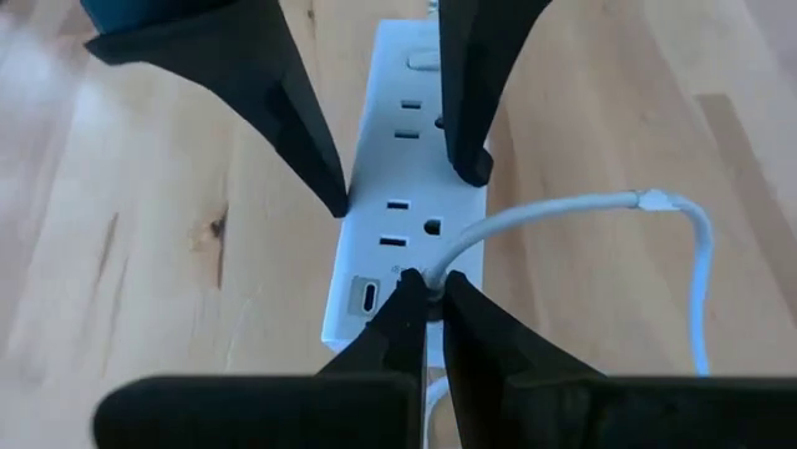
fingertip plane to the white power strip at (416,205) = 0.8 inches
